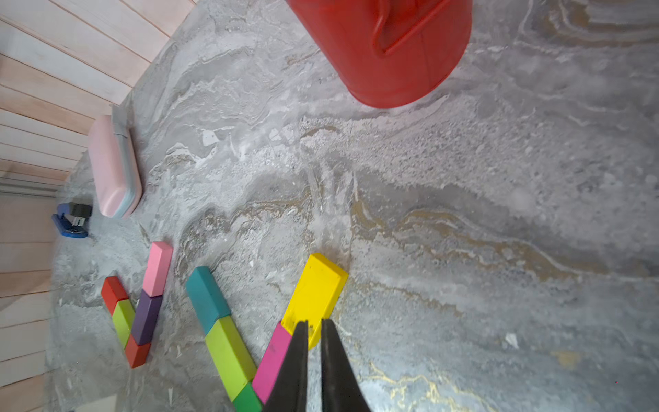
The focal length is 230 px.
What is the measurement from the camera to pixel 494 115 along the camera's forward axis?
14.1cm

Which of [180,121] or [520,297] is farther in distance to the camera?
[180,121]

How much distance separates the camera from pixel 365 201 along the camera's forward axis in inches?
6.98

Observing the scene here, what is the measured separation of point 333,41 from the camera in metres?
0.118

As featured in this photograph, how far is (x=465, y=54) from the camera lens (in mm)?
152

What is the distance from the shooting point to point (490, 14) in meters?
0.147

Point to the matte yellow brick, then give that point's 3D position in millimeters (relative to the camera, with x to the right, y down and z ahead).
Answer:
(316, 289), at (0, 61, 174)

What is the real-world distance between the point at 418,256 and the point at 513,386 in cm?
7.6

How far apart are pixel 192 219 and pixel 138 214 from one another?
0.494 ft

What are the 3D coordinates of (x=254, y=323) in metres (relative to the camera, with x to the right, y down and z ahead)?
(-0.059, 0.108, 0.221)

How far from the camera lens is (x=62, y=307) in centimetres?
52.2

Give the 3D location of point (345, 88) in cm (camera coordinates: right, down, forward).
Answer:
(2.5, -9.1, 19.6)

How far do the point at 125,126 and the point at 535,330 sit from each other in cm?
56.3

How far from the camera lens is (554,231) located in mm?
122

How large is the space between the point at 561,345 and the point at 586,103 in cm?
11.7

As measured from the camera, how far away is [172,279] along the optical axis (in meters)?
0.302

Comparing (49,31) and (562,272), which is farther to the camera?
(49,31)
